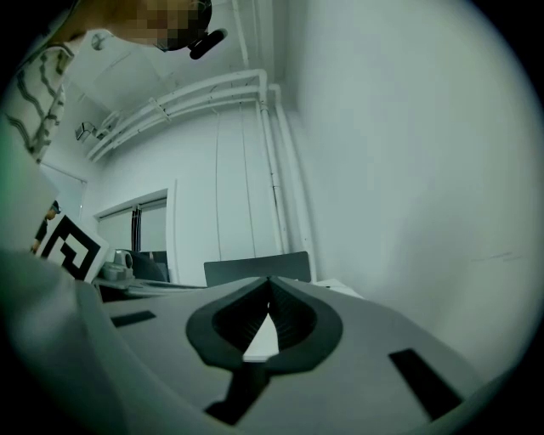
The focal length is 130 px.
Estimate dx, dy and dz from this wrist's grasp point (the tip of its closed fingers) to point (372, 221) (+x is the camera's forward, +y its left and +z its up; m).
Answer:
(0.443, -0.519, 0.024)

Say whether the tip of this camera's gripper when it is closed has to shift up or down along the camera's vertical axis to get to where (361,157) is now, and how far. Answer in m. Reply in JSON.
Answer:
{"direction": "up", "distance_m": 0.354}

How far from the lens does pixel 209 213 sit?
109.1 cm

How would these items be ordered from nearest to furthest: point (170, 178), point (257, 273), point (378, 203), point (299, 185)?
point (378, 203)
point (257, 273)
point (299, 185)
point (170, 178)

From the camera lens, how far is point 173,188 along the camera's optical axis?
44.73 inches

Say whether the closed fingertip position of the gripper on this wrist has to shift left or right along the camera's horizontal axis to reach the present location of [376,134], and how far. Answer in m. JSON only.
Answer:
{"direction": "right", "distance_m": 0.474}

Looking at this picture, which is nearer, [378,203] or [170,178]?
[378,203]

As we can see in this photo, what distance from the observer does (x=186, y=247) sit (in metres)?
1.042

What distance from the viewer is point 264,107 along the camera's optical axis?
4.022 ft

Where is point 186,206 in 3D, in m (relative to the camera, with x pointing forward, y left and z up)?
(1.108, 0.808, 0.084)

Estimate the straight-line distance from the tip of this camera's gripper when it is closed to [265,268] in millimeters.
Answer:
837

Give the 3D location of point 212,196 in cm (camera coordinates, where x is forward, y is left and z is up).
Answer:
(111.7, 53.9, 17.4)

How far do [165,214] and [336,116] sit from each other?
73.90 inches

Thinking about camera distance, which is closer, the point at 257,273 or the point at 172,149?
the point at 257,273

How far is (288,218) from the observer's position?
3.474ft

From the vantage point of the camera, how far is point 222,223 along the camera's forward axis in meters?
1.073

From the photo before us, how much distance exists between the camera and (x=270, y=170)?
1.081 m

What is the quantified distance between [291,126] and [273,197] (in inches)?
34.89

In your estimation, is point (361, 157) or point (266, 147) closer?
point (361, 157)

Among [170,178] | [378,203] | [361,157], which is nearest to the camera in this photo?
[378,203]

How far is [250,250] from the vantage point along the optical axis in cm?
103.1

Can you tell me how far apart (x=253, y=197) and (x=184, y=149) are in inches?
41.80

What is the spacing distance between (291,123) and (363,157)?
3.413ft

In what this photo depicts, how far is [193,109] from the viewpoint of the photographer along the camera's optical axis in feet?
3.821

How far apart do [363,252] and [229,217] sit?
3.318ft

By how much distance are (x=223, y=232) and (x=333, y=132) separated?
114.5cm

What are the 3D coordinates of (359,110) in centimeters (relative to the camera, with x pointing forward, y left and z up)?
(45.8, -44.5, 52.8)
